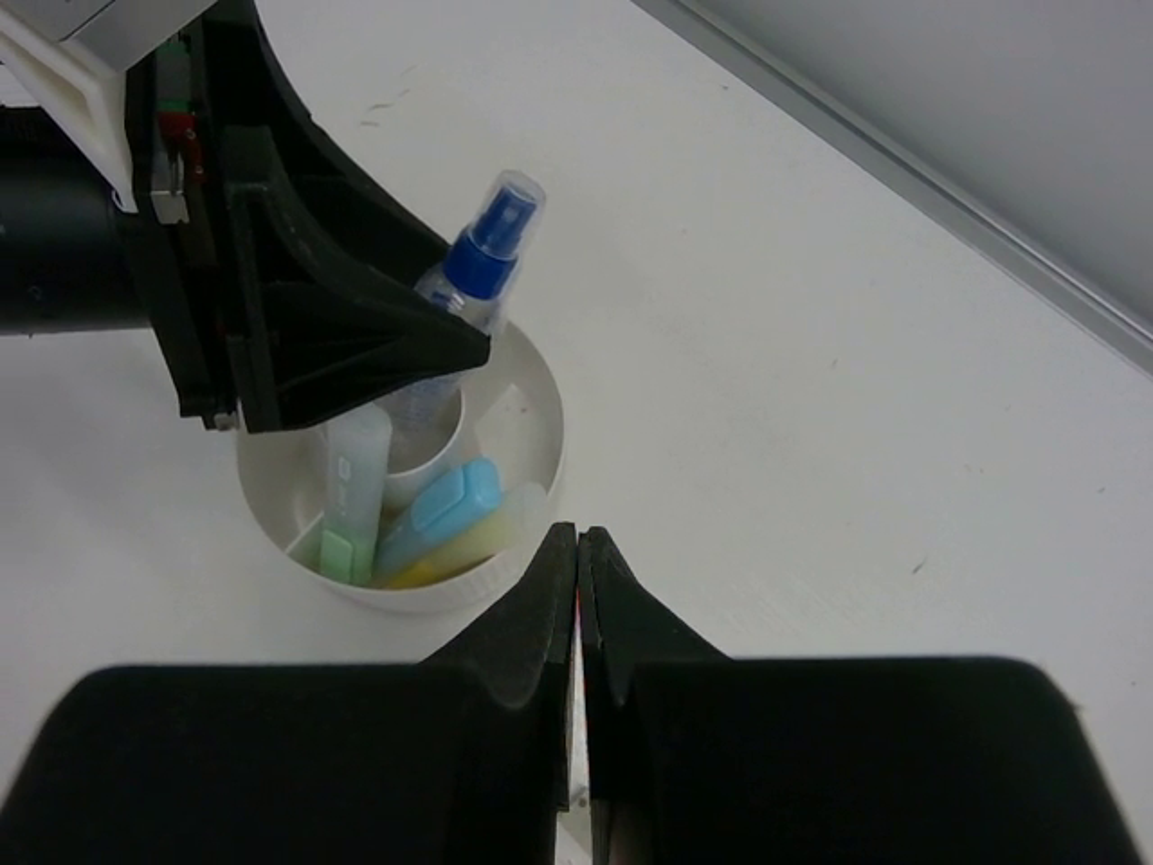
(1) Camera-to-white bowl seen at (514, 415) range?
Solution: I'd say 0.403 m.
